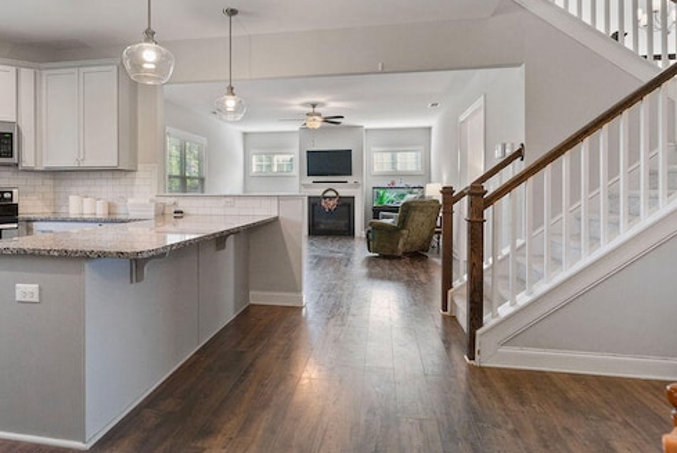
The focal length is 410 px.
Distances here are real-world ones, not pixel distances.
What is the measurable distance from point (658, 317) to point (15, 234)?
5.05 m

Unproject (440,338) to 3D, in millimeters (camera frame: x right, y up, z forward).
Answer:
(760, -841, 3228)

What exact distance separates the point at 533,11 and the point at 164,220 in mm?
3655

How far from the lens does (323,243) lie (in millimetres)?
8591

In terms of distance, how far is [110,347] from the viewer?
192cm

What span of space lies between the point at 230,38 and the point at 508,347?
347 cm

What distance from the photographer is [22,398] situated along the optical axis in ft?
5.92

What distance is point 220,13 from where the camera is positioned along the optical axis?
338 cm

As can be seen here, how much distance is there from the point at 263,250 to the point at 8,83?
9.84 feet

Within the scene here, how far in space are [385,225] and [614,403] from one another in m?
4.44

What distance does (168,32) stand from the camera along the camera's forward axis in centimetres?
376

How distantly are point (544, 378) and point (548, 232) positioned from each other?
0.88m

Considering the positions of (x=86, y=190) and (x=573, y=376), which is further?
(x=86, y=190)

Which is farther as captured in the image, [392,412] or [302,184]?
[302,184]

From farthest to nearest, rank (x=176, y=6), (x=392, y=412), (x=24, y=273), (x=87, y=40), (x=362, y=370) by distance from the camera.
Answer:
(x=87, y=40)
(x=176, y=6)
(x=362, y=370)
(x=392, y=412)
(x=24, y=273)

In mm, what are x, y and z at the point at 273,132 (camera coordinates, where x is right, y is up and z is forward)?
(-1739, 2490, 10542)

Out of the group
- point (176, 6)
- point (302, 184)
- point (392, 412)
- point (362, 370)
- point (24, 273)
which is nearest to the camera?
point (24, 273)

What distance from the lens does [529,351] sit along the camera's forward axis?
2.75m

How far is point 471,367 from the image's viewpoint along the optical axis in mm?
2740

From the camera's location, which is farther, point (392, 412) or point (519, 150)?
point (519, 150)

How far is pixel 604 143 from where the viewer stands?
2.56 metres

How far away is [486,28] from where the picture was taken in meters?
3.65

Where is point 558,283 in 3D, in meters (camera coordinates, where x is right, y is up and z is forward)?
(1.34, -0.34, 2.66)
